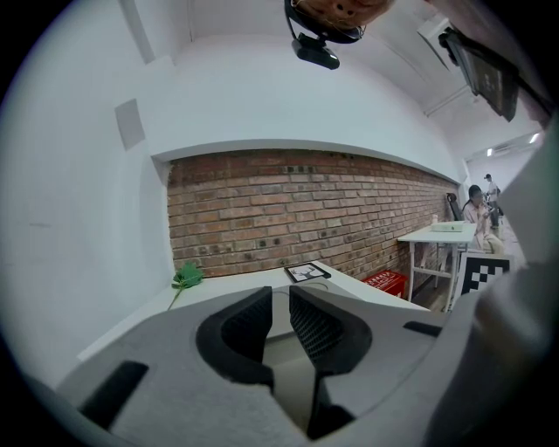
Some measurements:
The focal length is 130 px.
Input: What depth does the camera see the surface at (334, 188) at? I need it in centimeters. Reply in plain English.
Output: 80.6cm from the camera.
Input: Depth order question: does the surface at (235, 256) come after the surface at (284, 282) going away from the camera? Yes or no?
Output: Yes.
Input: What is the distance between the surface at (170, 203) and the surface at (235, 256), measured point to point? I need it in centimeters. Reply in plain English.
Output: The distance is about 47.4cm.
Input: Determine whether the surface at (223, 319) or the surface at (170, 203) is closer to the camera. Reply in plain English.
Output: The surface at (223, 319) sits closer.
Input: I'm checking: the surface at (195, 136) further than 100cm from the camera? Yes or no?
Output: No.
